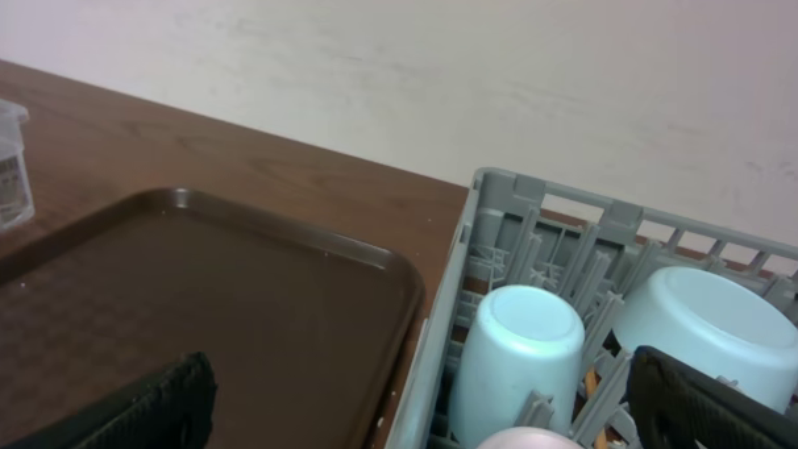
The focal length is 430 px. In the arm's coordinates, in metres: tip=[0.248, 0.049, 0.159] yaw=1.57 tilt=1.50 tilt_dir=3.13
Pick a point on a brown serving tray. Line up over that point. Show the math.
Brown serving tray: pixel (182, 274)
Where the gripper would land: below the picture
Error right in the picture ~ -0.168 m
Error up in the picture ~ 0.223 m
Picture right, in the arm's axes = (cos(yaw), sin(yaw)) = (cos(1.57), sin(1.57)) = (0.001, 1.000)
Picture up, in the arm's axes = (-sin(yaw), cos(yaw)) = (-1.000, 0.001)
Move = error right * picture right + error up * picture up = -0.168 * (0.001, 1.000) + 0.223 * (-1.000, 0.001) = (-0.223, -0.168) m
New position = tip + move = (0.248, 0.049) + (-0.223, -0.168) = (0.025, -0.119) m
Length of the move = sqrt((-0.223)**2 + (-0.168)**2) = 0.279 m
Lined up already (within 0.02 m)? 0.279 >= 0.02, so no
